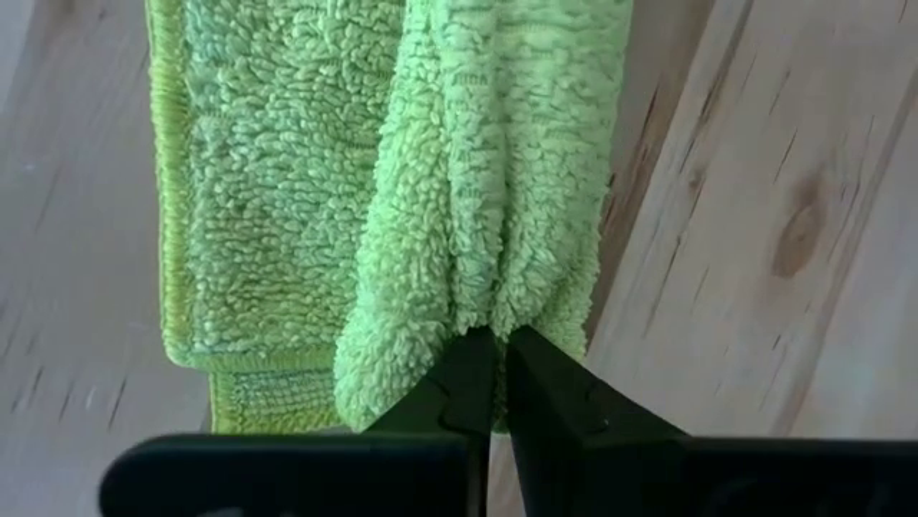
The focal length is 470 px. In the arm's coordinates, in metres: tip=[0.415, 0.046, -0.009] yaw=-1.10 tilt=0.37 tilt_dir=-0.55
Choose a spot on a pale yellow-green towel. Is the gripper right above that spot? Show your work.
Pale yellow-green towel: at (429, 201)
Where the gripper would land: (485, 328)
Gap right in the picture ≈ -0.018 m
Gap up in the picture ≈ 0.033 m
Picture right, in the arm's axes = (cos(yaw), sin(yaw)) = (cos(-1.10), sin(-1.10)) = (0.454, -0.891)
Picture up, in the arm's axes = (-sin(yaw), cos(yaw)) = (0.891, 0.454)
Move = gap right × picture right + gap up × picture up = -0.018 × (0.454, -0.891) + 0.033 × (0.891, 0.454) = (0.021, 0.031) m
New position = tip + move = (0.415, 0.046) + (0.021, 0.031) = (0.436, 0.077) m
Distance to move = √(0.021² + 0.031²) = 0.037 m
Lined up (within 0.02 m)? 0.037 ≥ 0.02, so no
